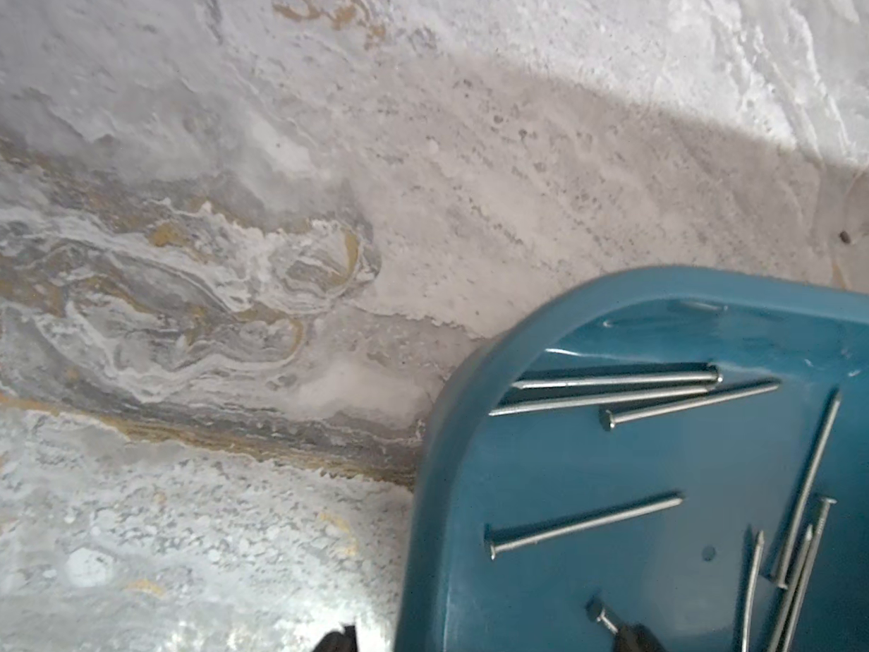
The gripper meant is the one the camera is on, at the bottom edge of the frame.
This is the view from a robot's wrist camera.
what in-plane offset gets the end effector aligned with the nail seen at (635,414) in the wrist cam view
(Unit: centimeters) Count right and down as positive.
(+4.8, -0.7)

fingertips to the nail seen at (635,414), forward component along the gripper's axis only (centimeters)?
7.0

